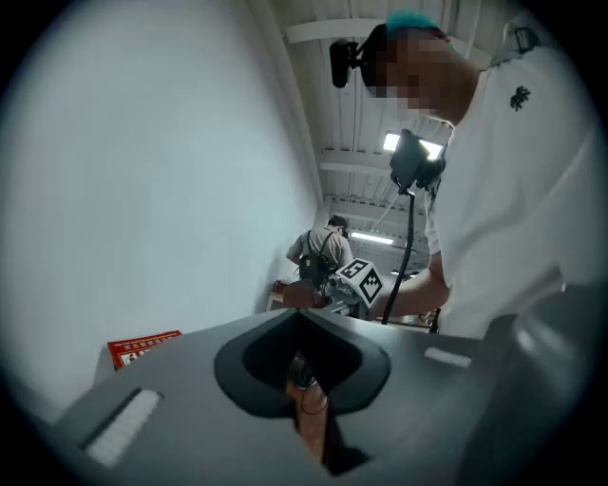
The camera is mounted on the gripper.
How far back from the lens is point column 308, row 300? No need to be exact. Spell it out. Twenty-four centimetres
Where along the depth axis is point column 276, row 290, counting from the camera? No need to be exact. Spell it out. One hundred fifty-six centimetres
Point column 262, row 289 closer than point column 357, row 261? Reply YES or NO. NO
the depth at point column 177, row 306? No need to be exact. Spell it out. Fifty centimetres
